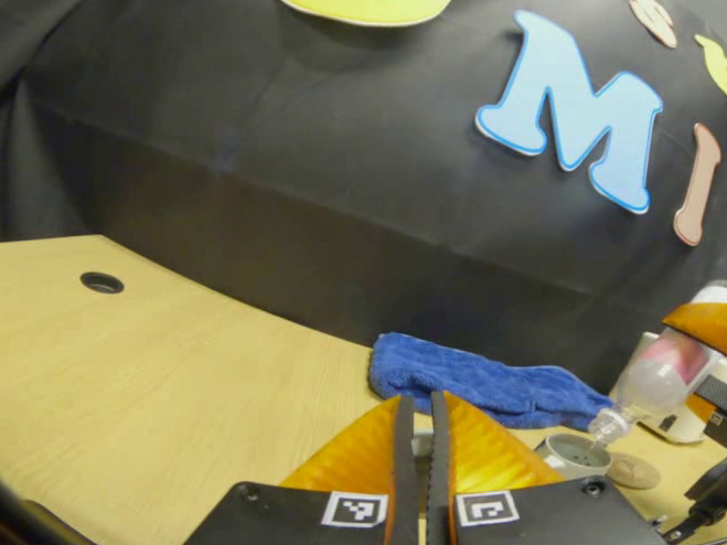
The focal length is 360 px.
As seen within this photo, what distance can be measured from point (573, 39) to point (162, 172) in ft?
2.50

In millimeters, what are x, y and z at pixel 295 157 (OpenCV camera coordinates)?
(-99, -178, 459)

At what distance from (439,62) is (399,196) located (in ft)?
0.82

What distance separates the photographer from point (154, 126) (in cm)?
43.8

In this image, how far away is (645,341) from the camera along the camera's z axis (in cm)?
46.4

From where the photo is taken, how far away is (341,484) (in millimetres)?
80

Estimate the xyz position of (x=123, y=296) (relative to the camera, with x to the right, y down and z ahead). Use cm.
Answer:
(-28.8, 3.9, 34.9)

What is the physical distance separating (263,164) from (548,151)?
0.43 m

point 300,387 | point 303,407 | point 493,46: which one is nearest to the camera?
point 303,407

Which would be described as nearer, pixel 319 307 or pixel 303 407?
pixel 303 407

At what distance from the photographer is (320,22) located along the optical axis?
41.0cm

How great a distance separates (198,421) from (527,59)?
0.69 m

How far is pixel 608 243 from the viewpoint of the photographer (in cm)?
49.1

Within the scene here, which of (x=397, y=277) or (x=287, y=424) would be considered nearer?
(x=287, y=424)

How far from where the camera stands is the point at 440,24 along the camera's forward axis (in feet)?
1.39

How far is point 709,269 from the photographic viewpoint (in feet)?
1.68

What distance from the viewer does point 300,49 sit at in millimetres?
421

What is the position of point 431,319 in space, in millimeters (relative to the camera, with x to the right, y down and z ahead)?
(99, 80, 510)

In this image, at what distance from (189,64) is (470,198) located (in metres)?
0.51

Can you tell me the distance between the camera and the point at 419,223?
18.92 inches

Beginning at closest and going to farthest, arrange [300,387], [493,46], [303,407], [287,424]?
1. [287,424]
2. [303,407]
3. [300,387]
4. [493,46]

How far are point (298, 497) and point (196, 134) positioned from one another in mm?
528
